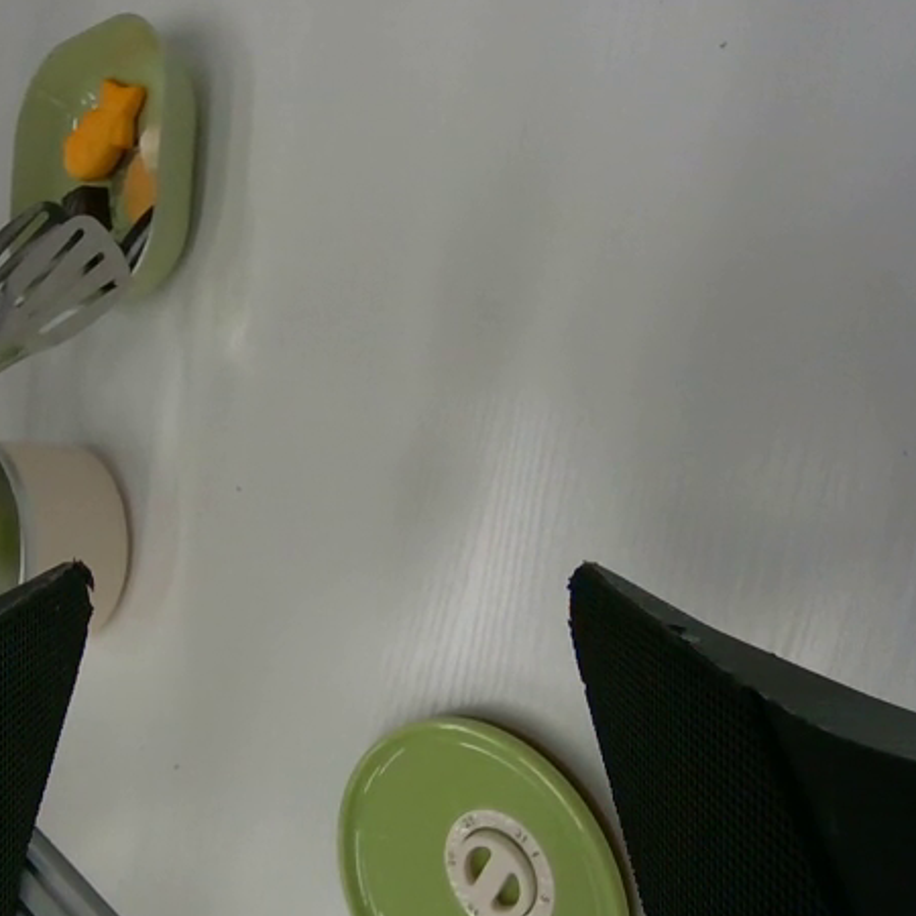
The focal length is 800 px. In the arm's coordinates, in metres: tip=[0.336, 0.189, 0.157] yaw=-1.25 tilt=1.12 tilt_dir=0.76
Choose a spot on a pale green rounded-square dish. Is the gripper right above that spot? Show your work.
Pale green rounded-square dish: at (121, 49)
Where the gripper would land: (617, 559)
Gap right in the image ≈ -0.264 m
Gap up in the image ≈ 0.270 m
Image right, in the arm's axes = (cos(yaw), sin(yaw)) = (cos(-1.25), sin(-1.25)) = (0.315, -0.949)
Image up, in the arm's axes = (-sin(yaw), cos(yaw)) = (0.949, 0.315)
Move = gap right * image right + gap up * image up = -0.264 * (0.315, -0.949) + 0.270 * (0.949, 0.315) = (0.173, 0.336) m
New position = tip + move = (0.336, 0.189) + (0.173, 0.336) = (0.509, 0.525) m
Length of the move = sqrt(0.173^2 + 0.336^2) = 0.378 m
Lined up (within 0.02 m)? 0.378 >= 0.02, so no
